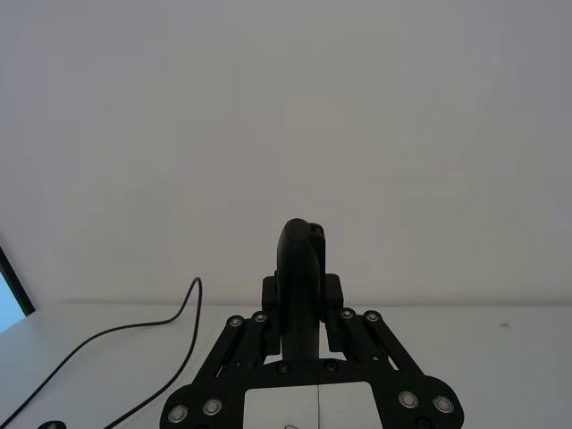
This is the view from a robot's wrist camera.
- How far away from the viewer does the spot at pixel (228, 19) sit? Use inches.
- 17.0 in.
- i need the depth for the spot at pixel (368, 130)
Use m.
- 0.457 m.
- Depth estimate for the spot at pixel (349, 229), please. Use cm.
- 51.7 cm.
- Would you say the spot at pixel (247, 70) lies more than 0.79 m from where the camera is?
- No.
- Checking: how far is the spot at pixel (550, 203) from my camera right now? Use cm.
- 44.9 cm.
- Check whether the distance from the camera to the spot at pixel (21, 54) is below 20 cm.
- No.
